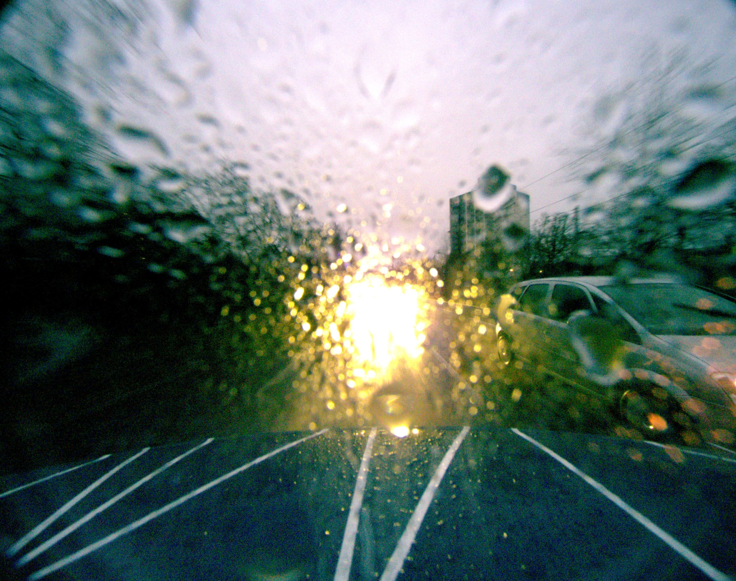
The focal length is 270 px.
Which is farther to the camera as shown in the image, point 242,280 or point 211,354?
point 242,280

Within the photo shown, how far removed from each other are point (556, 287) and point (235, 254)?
43520 mm

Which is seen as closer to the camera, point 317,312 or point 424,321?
point 424,321

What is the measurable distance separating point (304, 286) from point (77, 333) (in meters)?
23.3

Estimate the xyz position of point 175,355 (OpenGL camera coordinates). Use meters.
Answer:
(-4.42, -1.49, -6.42)

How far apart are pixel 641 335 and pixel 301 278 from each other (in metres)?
26.0

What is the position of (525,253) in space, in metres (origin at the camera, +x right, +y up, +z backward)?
(25.76, 5.94, -43.82)

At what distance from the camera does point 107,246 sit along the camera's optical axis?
10086 mm

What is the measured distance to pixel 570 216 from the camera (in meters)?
40.3

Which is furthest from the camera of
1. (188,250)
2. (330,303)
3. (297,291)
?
(330,303)

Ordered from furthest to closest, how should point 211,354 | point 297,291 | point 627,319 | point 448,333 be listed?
point 297,291, point 448,333, point 211,354, point 627,319

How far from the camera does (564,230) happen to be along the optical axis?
128ft

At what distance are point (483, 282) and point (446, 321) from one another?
5930cm

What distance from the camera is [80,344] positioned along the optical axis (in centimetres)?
365

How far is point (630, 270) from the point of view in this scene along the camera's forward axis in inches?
1199

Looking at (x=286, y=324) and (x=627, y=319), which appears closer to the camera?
(x=627, y=319)

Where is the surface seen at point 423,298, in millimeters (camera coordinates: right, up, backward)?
(6588, -953, -32030)

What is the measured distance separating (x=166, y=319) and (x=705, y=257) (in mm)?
46826

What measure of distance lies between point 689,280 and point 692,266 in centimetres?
374

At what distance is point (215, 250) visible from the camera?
16.4 m

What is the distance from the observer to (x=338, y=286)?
46.2m

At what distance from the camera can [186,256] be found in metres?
13.1

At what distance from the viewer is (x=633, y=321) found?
3.41 metres
